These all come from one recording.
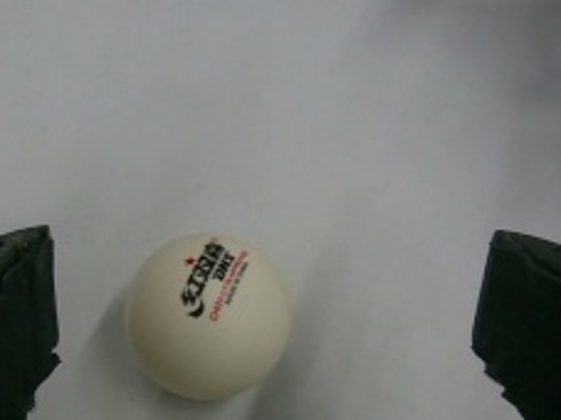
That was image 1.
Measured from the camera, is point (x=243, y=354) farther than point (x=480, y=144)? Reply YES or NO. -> NO
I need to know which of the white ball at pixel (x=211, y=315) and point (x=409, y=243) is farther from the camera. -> point (x=409, y=243)
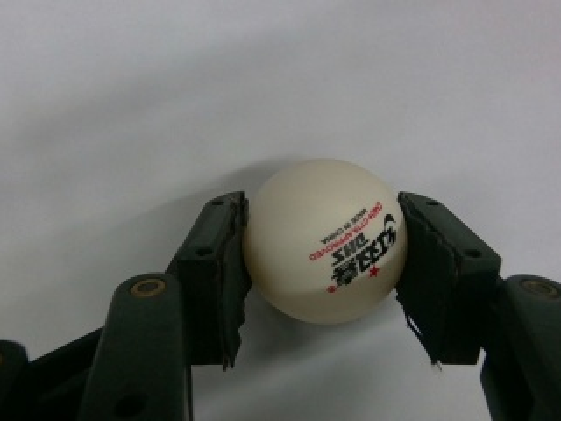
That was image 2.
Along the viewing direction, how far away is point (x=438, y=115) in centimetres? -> 12.2
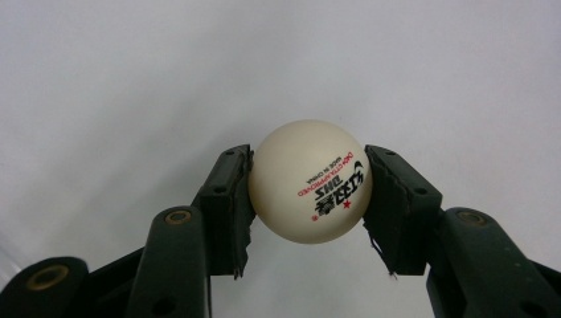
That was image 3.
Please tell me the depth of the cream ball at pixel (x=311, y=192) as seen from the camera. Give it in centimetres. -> 7.2
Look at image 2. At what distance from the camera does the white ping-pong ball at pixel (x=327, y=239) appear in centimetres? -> 6.8
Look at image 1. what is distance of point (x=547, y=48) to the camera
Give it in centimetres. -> 24.1
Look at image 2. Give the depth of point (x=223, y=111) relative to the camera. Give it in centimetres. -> 11.9
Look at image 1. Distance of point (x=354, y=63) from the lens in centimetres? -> 21.7
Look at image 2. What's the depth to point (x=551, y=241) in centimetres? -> 11.7
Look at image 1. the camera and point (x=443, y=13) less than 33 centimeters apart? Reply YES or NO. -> YES
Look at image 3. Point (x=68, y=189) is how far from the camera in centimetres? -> 16.3
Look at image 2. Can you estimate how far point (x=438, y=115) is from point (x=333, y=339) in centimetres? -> 7.8
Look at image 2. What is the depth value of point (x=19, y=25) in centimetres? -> 12.0
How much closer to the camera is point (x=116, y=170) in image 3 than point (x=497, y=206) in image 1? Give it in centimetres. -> 2.7
